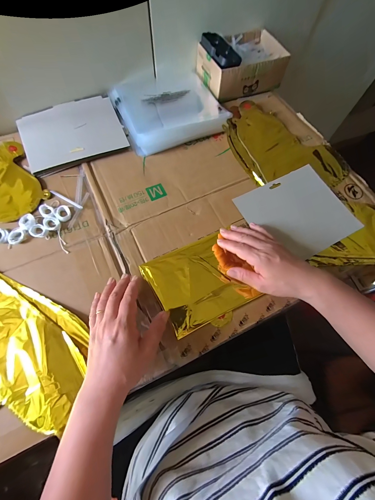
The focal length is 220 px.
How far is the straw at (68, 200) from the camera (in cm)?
41.4
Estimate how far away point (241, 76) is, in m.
0.503
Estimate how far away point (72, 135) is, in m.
0.470
